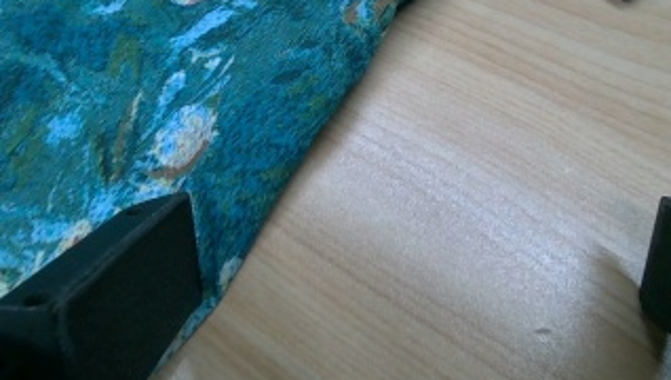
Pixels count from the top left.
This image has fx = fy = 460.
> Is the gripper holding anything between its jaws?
No, there is nothing gripped between the black jaws.
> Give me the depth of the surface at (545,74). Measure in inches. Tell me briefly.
I'd say 4.6 inches.
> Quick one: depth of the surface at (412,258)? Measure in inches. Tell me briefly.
Roughly 3.9 inches from the viewpoint.
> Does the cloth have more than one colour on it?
Yes, it mixes blues, greens, white and some brown.
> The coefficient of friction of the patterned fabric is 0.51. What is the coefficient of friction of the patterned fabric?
It is 0.51.
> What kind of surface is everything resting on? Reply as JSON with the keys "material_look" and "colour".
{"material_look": "wood grain", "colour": "light brown"}
